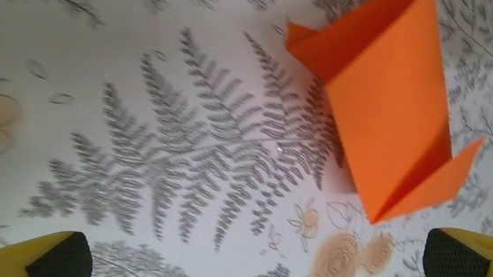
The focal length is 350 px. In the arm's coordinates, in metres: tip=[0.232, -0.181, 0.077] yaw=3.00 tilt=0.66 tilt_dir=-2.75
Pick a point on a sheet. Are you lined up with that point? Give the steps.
Sheet: pixel (389, 109)
Going straight down, the gripper lands at: (171, 183)
Offset right in the image ≈ 0.097 m
Offset up in the image ≈ 0.027 m
Image right, in the arm's axes = (cos(yaw), sin(yaw)) = (cos(3.00), sin(3.00)) = (-0.990, 0.141)
Image up, in the arm's axes = (-sin(yaw), cos(yaw)) = (-0.141, -0.990)
Move = offset right * image right + offset up * image up = 0.097 * (-0.990, 0.141) + 0.027 * (-0.141, -0.990) = (-0.100, -0.013) m
New position = tip + move = (0.232, -0.181) + (-0.100, -0.013) = (0.132, -0.194) m
Distance to move = sqrt((-0.100)^2 + (-0.013)^2) = 0.101 m
Lined up (within 0.02 m)? 0.101 >= 0.02, so no
